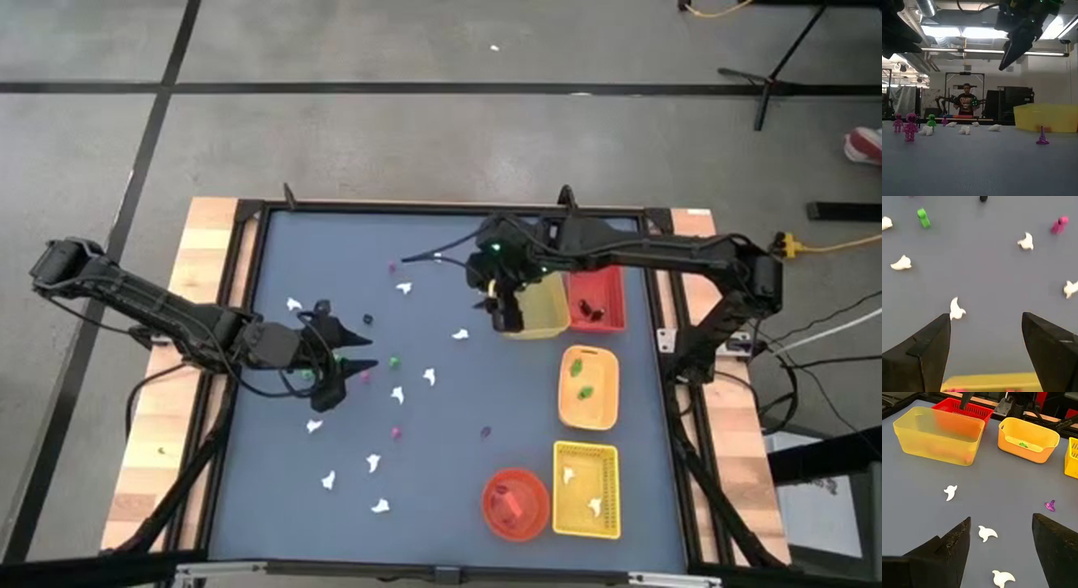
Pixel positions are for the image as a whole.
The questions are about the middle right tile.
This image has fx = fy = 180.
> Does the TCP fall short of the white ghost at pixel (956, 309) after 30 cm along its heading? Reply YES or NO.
NO
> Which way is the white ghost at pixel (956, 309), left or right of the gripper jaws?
Left.
